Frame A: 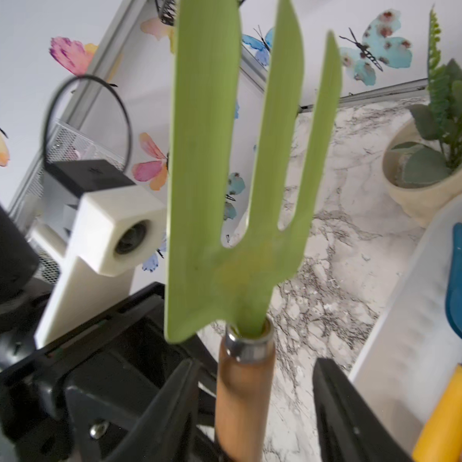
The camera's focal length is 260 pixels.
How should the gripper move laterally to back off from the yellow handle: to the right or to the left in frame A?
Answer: Left.
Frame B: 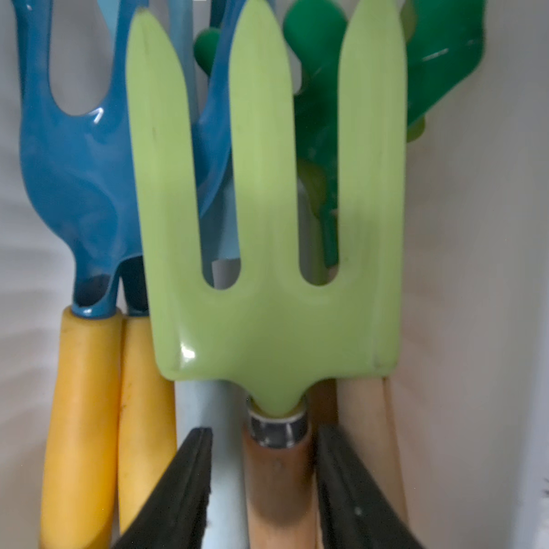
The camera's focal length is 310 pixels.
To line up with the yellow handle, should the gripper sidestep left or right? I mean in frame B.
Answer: Left.
